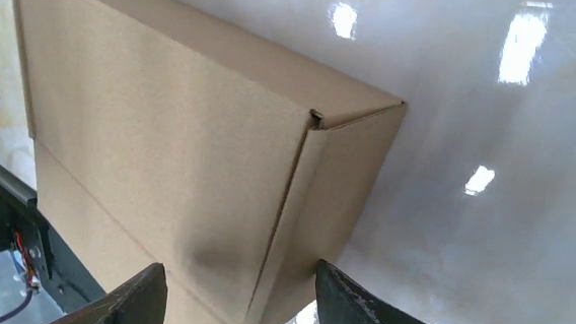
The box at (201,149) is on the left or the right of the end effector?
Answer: Left.
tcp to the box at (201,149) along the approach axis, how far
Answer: 0.017 m.
